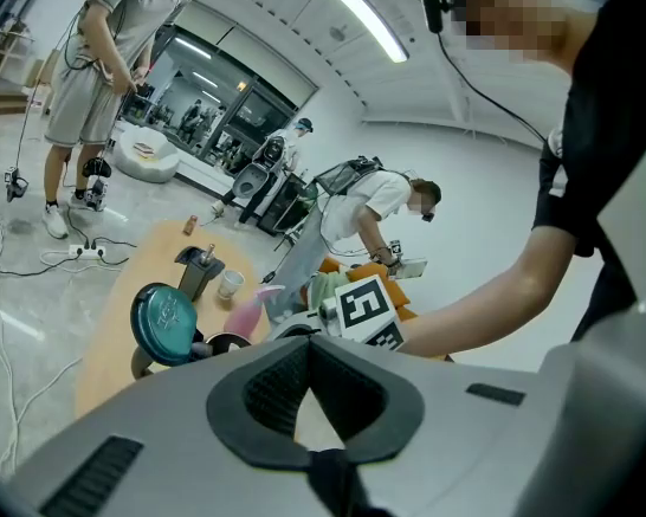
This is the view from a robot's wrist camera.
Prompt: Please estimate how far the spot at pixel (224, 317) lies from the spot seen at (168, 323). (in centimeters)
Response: 39.0 cm

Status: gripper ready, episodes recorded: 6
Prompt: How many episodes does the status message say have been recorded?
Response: The status message says 6 episodes have been recorded.

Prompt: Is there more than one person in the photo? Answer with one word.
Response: Yes

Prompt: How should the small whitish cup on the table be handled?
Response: Grip it gently around its sides and keep it upright, so that it isn't crushed and anything inside doesn't spill.

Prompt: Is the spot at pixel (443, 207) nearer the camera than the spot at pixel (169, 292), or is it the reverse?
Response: the spot at pixel (169, 292)

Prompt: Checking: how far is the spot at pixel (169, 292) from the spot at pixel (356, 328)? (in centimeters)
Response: 20.6 cm

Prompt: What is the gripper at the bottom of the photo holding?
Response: The gripper doesn't appear to be holding anything.

